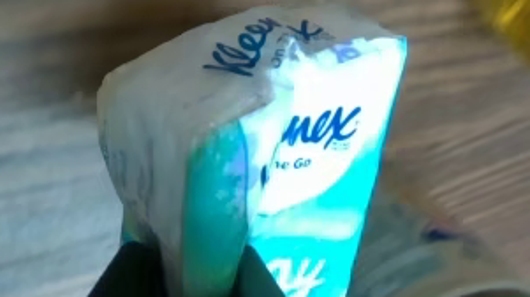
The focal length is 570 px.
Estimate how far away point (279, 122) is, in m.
0.08
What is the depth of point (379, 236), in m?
0.14
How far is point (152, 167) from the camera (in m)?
0.08
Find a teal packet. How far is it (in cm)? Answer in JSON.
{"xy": [245, 113], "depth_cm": 7.5}
